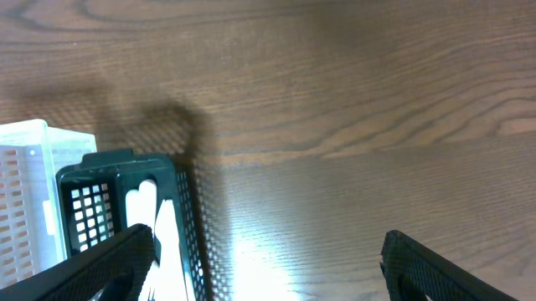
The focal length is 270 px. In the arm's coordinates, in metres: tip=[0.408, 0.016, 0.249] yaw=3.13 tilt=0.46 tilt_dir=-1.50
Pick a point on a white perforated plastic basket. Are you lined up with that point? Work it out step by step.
White perforated plastic basket: at (32, 253)
Spot straight below the gripper: (274, 181)
Offset right in the picture ≈ -0.321 m
Offset up in the picture ≈ -0.099 m
Picture right, in the arm's axes = (cos(yaw), sin(yaw)) = (cos(3.13), sin(3.13)) = (-1.000, 0.012)
Picture up, in the arm's axes = (-sin(yaw), cos(yaw)) = (-0.012, -1.000)
Move = offset right * picture right + offset up * picture up = -0.321 * (-1.000, 0.012) + (-0.099) * (-0.012, -1.000) = (0.322, 0.095) m
New position = tip + move = (0.408, 0.016) + (0.322, 0.095) = (0.730, 0.111) m
Distance to move = sqrt(0.322^2 + 0.095^2) = 0.336 m
Lined up (within 0.02 m)? 0.336 >= 0.02, so no
